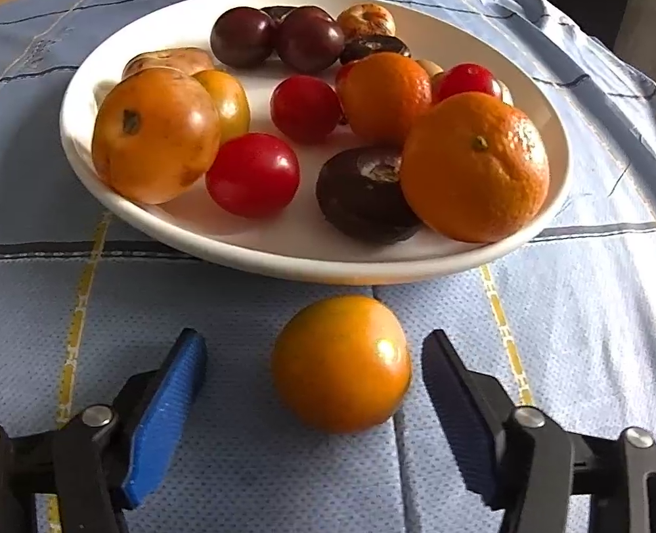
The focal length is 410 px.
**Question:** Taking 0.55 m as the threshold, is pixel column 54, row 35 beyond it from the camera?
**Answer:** Nope

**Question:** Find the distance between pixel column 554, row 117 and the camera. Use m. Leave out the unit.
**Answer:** 0.182

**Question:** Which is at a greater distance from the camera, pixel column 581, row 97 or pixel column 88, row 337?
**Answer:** pixel column 581, row 97

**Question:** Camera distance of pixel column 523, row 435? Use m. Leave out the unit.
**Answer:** 0.071

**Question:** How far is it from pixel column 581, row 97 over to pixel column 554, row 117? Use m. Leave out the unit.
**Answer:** 0.157

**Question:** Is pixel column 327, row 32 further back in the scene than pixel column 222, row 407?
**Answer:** Yep

